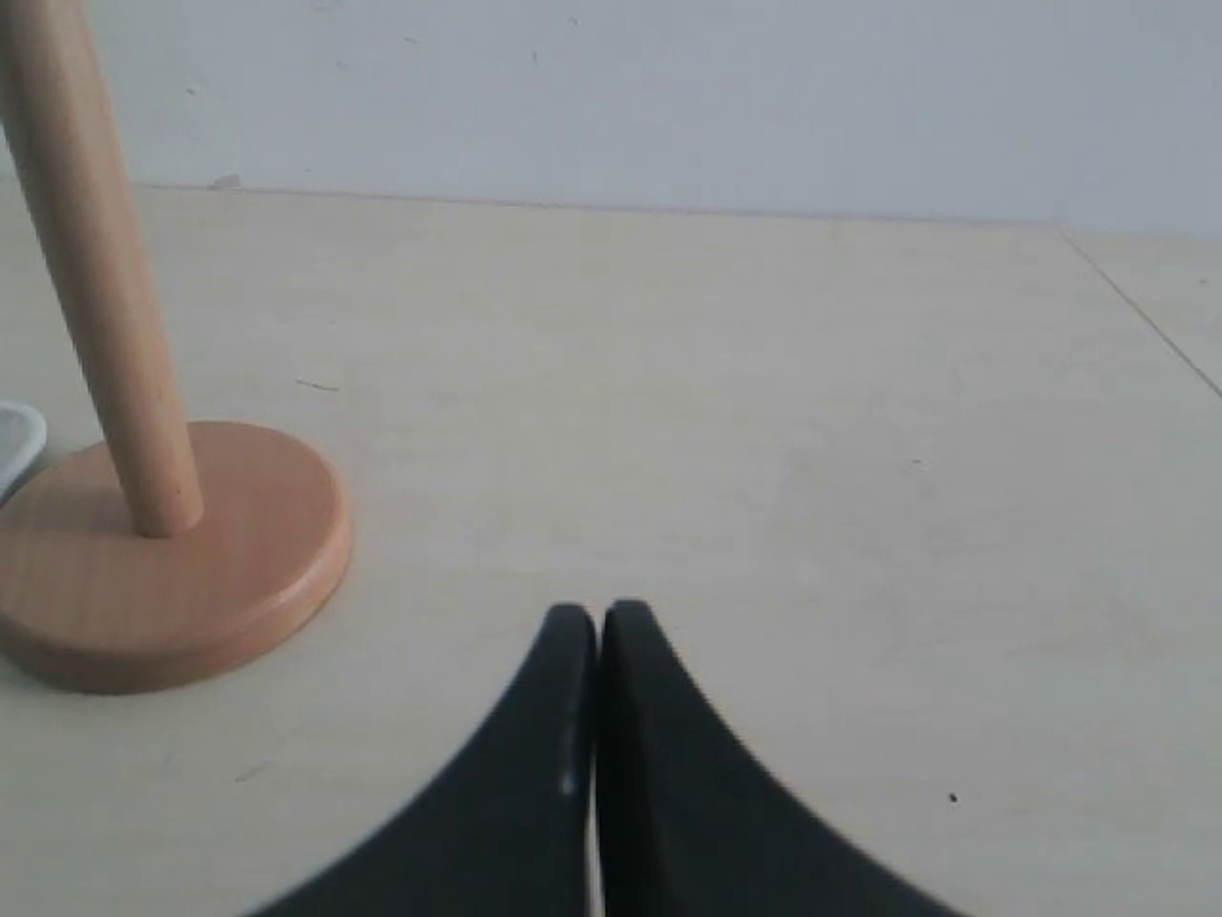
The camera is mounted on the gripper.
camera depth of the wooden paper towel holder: 34.0cm
